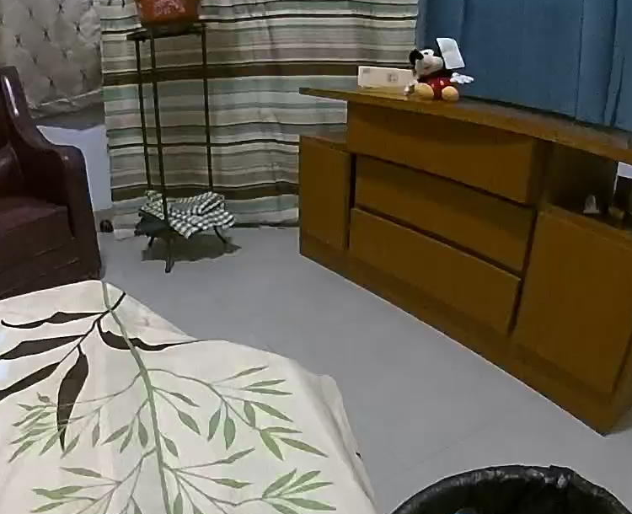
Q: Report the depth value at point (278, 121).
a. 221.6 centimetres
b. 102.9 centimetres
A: a
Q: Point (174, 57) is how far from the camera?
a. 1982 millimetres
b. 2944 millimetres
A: a
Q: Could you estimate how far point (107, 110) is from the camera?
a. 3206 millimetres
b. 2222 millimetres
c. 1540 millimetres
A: b
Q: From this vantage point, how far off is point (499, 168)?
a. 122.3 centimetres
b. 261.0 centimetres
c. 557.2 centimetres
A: a
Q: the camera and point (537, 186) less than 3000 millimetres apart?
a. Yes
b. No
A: a
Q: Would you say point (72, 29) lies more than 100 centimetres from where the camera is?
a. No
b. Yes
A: b
